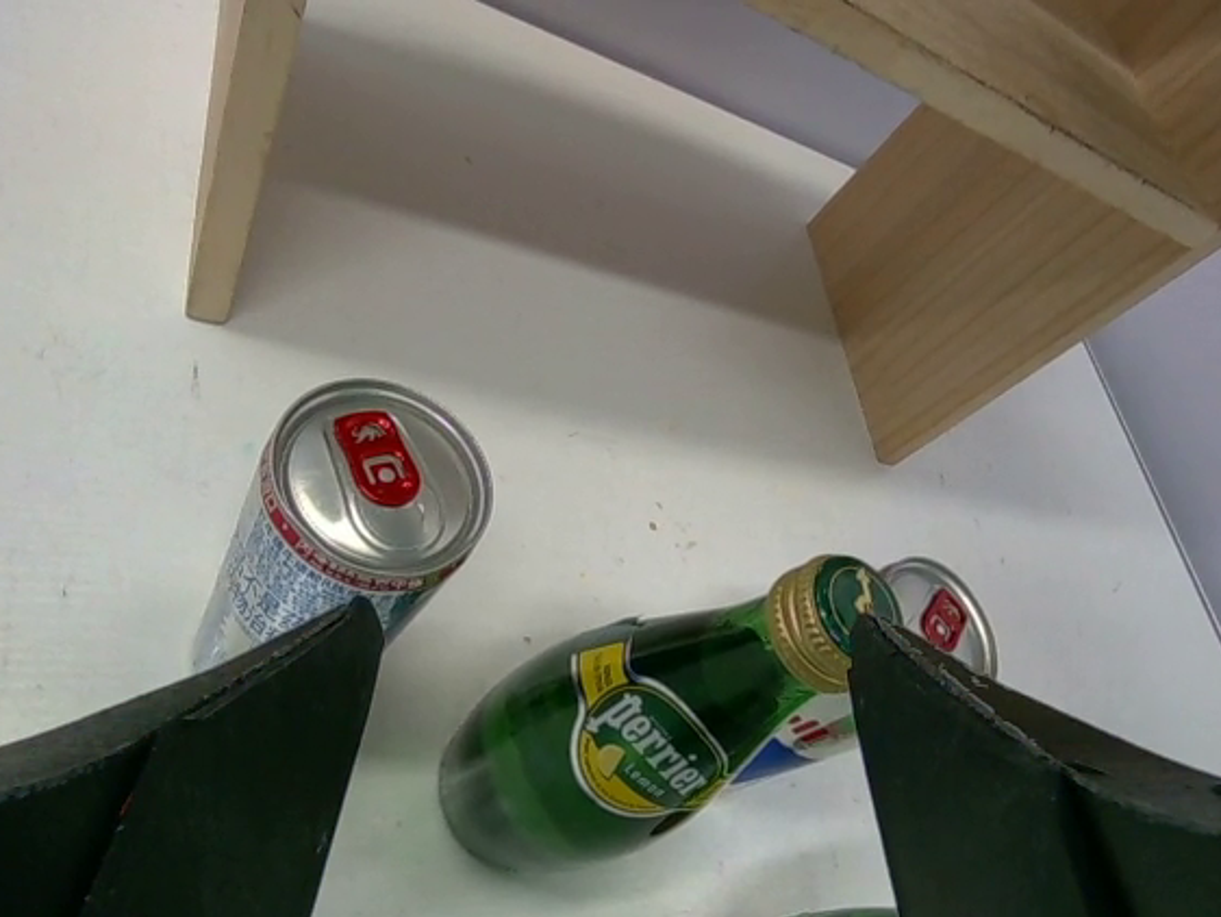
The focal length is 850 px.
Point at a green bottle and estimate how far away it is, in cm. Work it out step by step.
Pixel: (607, 739)
Opposite edges: (625, 619), (712, 794)
Span in the image = sqrt((712 - 625)^2 + (794 - 619)^2) = 195 px
True span: about 5.2 cm
Distance from the camera = focal length * true span / span in the image = 850 * 5.2 / 195 = 22.7 cm
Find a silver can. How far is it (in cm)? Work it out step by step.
Pixel: (370, 500)
Opposite edges: (244, 508), (444, 579)
Span in the image = sqrt((444 - 244)^2 + (579 - 508)^2) = 212 px
True span: about 4.7 cm
Distance from the camera = focal length * true span / span in the image = 850 * 4.7 / 212 = 18.8 cm
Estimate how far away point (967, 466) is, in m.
0.579
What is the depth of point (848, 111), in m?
0.656
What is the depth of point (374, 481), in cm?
19.1
